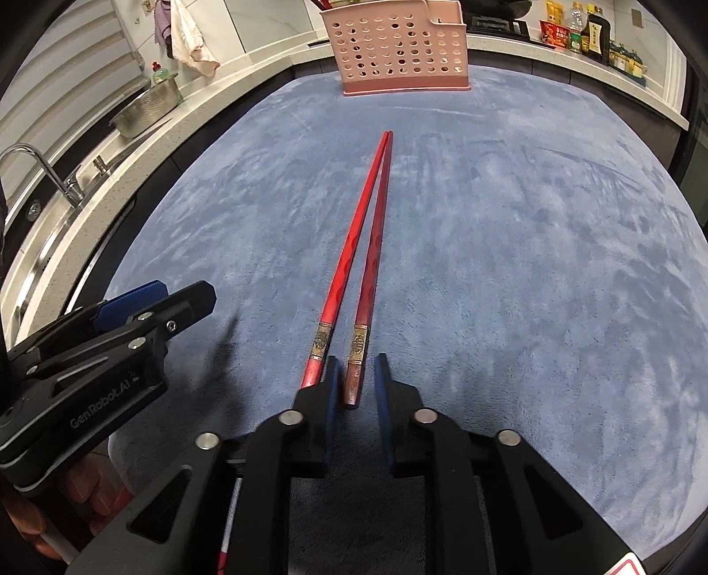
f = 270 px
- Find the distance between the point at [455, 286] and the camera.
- 13.8 centimetres
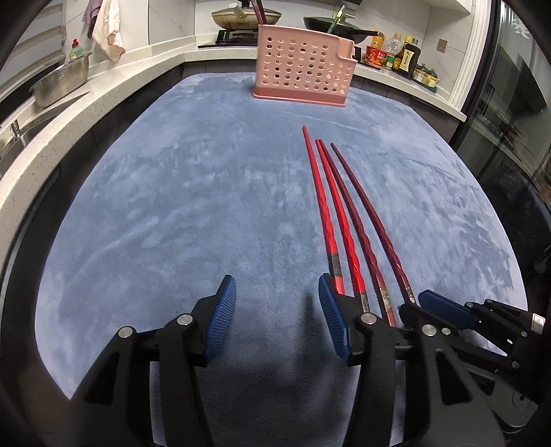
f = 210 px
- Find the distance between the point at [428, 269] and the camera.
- 16.3 centimetres
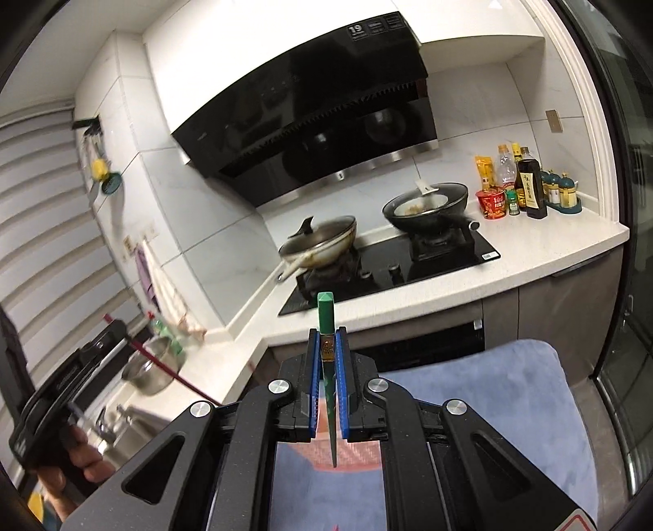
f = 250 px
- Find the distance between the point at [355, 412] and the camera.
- 6.6 centimetres
